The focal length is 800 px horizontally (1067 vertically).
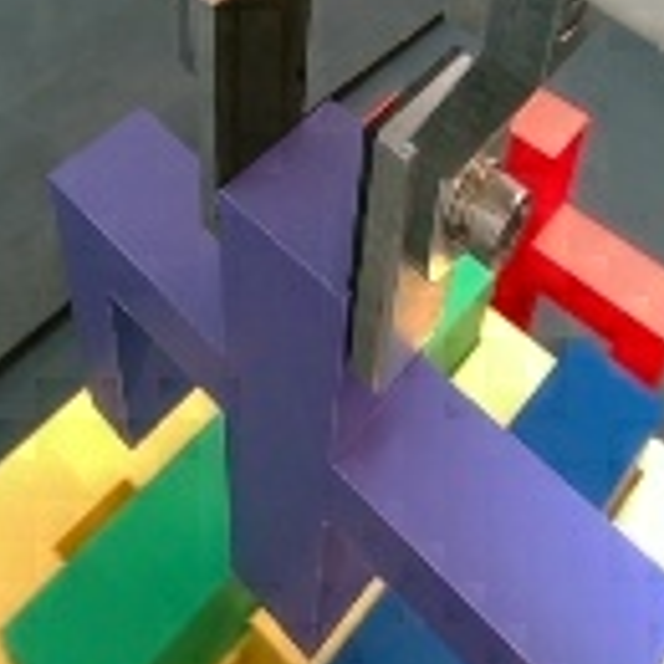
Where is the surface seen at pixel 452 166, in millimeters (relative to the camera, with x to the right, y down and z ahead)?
(16, -17, 114)

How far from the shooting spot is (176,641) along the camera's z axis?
0.723 ft

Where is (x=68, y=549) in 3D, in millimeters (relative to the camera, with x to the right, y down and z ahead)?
(-92, 57, 269)

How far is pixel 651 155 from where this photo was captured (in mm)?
510

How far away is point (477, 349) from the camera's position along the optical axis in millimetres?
328

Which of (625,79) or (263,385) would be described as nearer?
(263,385)

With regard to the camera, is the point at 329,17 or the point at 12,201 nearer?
the point at 12,201

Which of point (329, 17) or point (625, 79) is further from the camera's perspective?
point (625, 79)

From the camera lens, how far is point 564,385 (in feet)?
0.939

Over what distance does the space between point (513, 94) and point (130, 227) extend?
10.8 centimetres

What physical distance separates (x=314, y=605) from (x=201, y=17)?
0.356 feet

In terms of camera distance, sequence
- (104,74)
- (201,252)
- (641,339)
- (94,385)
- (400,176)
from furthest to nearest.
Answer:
(104,74) → (641,339) → (94,385) → (201,252) → (400,176)

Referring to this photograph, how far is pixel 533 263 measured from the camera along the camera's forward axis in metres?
0.351

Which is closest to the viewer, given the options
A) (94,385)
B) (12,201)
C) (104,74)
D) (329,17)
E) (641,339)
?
(94,385)

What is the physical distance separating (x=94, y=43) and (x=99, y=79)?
0.013 m

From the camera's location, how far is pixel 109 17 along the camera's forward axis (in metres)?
0.411

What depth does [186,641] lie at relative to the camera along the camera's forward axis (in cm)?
22.7

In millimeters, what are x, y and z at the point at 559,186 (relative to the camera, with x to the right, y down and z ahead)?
(94, -45, 349)

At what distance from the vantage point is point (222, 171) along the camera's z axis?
5.83 inches

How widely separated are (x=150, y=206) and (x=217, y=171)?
0.179ft

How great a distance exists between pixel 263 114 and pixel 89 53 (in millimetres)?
284

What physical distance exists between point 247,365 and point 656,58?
1.615ft

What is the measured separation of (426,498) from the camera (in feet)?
0.518
